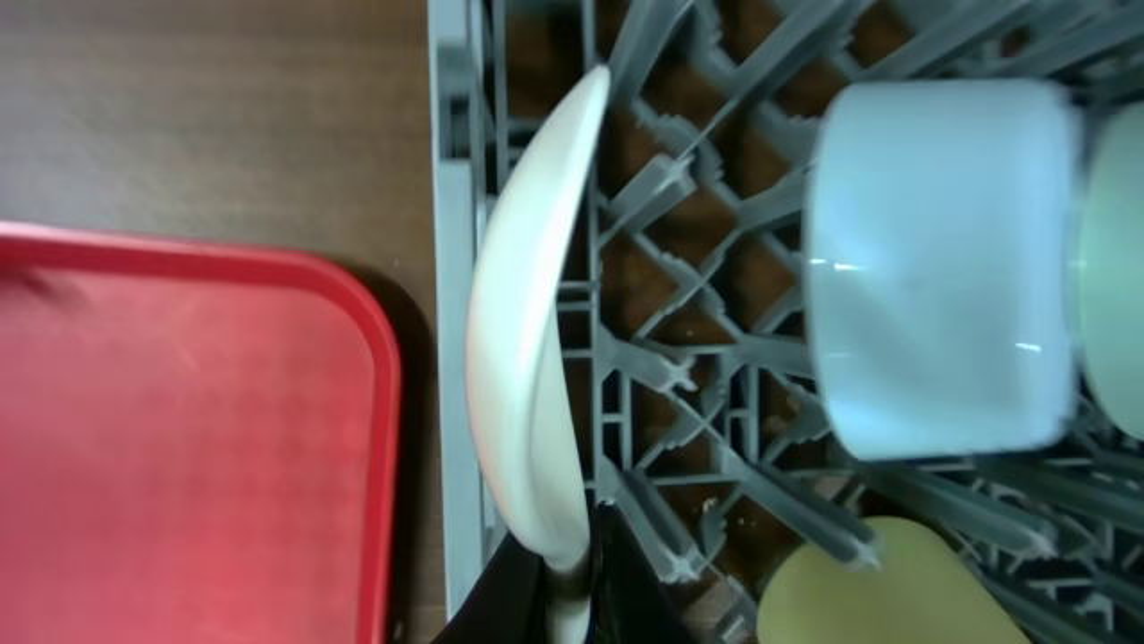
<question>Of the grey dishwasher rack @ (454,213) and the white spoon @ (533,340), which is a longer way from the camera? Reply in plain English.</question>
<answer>When the grey dishwasher rack @ (454,213) and the white spoon @ (533,340) are compared by camera distance, the farther is the grey dishwasher rack.</answer>
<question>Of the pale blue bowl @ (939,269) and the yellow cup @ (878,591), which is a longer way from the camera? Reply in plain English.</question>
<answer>When the pale blue bowl @ (939,269) and the yellow cup @ (878,591) are compared by camera distance, the farther is the yellow cup.</answer>
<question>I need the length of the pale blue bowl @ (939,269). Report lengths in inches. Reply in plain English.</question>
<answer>Along its longest axis, the pale blue bowl @ (939,269) measures 4.0 in.</answer>
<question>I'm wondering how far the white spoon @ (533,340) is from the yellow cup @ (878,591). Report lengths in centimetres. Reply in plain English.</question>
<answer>The yellow cup @ (878,591) and the white spoon @ (533,340) sit about 16.4 cm from each other.</answer>
